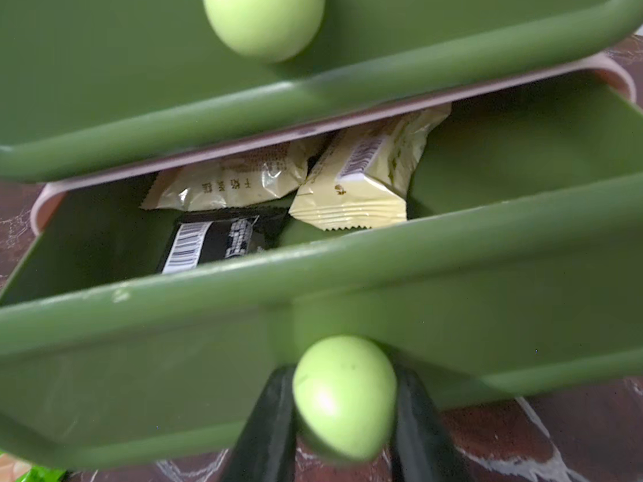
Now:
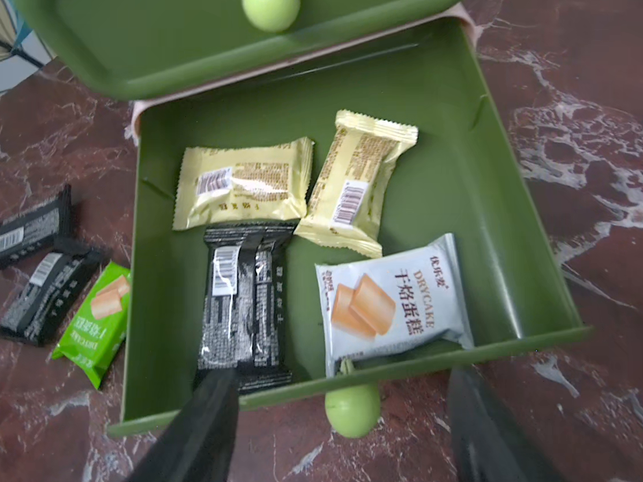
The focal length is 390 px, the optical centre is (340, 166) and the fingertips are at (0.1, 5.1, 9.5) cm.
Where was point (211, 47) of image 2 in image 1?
[157, 91]
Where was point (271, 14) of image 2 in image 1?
[262, 20]
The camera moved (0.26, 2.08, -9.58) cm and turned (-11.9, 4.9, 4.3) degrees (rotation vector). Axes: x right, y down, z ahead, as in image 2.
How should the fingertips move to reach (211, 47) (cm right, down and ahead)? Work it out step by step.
Match in image 1: (157, 91)
Lens distortion: small
With the camera's turn undone = (157, 91) rotated by (11.9, -4.9, -4.3) degrees = (92, 14)
Parallax in x = 92 - 211 = -119 px
Pixels from centre = 92 - 340 = -248 px
Depth = (focal length × move right - pixels from centre × move ahead) / parallax = (390 × 0.26 - (-248) × (-9.58)) / (-119) = (101.4 - 2375.84) / (-119) = -2274.44 / (-119) = 19.1 cm
Right of the camera ≈ -6.4 cm
Down from the camera ≈ -5.5 cm
From the fingertips = (right, down, depth) - fingertips = (-6.4, -5.5, 19.1) - (0.1, 5.1, 9.5) = (-6.5, -10.6, 9.6) cm
If I closed now, would that point be between the fingertips? no
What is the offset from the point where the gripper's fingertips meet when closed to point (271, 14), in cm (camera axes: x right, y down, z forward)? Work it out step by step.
Match in image 1: (262, 20)
Lens distortion: small
With the camera's turn undone = (262, 20) rotated by (11.9, -4.9, -4.3) degrees = (200, -78)
Parallax in y = -78 - 14 = -92 px
Pixels from centre = -78 - 166 = -244 px
Depth = (focal length × move down - pixels from centre × move ahead) / parallax = (390 × 2.08 - (-244) × (-9.58)) / (-92) = (811.2 - 2337.52) / (-92) = -1526.32 / (-92) = 16.6 cm
Right of the camera ≈ -2.9 cm
Down from the camera ≈ -6.1 cm
From the fingertips = (right, down, depth) - fingertips = (-2.9, -6.1, 16.6) - (0.1, 5.1, 9.5) = (-3.0, -11.2, 7.1) cm
If I closed now, would that point be between the fingertips? no
